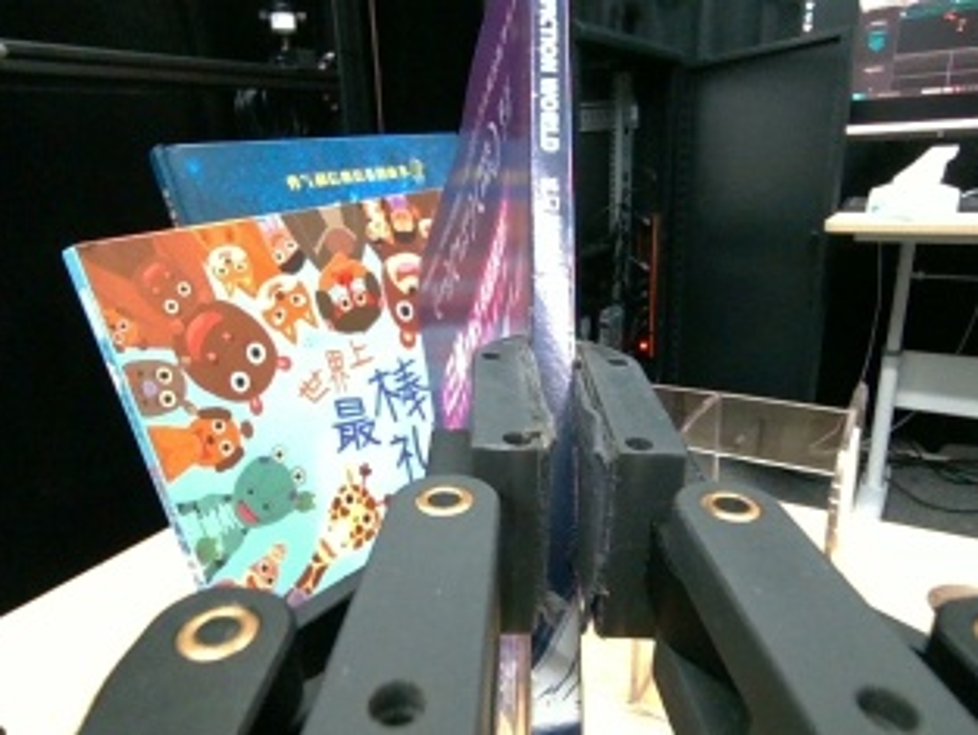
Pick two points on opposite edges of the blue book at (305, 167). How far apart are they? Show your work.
Physical size ≈ 3.8 cm
Endpoints: (303, 139), (308, 208)
Apparent size = √((308 - 303)² + (208 - 139)²) = 69 px
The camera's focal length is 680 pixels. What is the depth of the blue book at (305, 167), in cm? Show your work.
Depth = focal length · physical size / apparent size = 680 · 3.8 / 69 = 37.4 cm
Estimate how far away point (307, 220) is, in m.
0.34
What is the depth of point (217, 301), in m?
0.30
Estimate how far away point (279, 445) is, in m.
0.31
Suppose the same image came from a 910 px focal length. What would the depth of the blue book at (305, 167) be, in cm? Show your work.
Depth = focal length · physical size / apparent size = 910 · 3.8 / 69 = 50.1 cm
